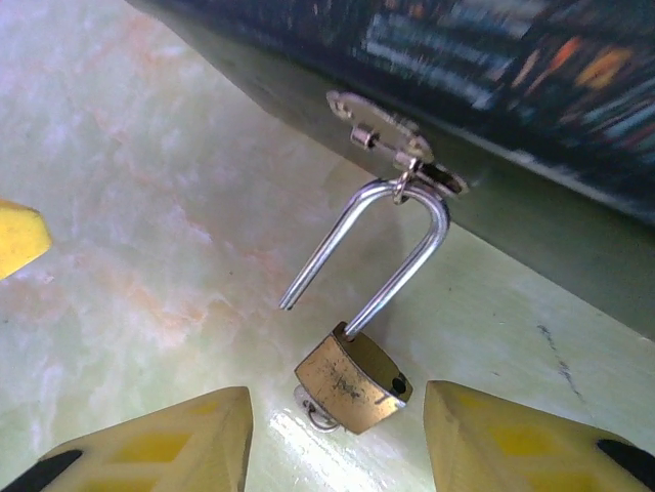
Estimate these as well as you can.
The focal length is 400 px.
Which is further off, point (419, 390) or point (153, 153)?
Answer:
point (153, 153)
For this photo, is point (253, 392) or point (82, 435) closer to the camera?
Answer:
point (253, 392)
distance point (253, 392) and point (419, 390)
Give it in cm. A rough figure will do. Don't use digits.
Answer:
seven centimetres
Work out how far point (200, 88) is from the camera's viewpoint. Give it in cm. A rough figure will do. Don't use digits.
Answer:
twenty-one centimetres
Depth to point (630, 147), please. Give it in cm. A rough figure will do. Don't use digits.
Answer:
four centimetres
At what distance from the camera does point (25, 170) appear in cm? A rough figure will do. Don't use digits.
Answer:
twenty-nine centimetres
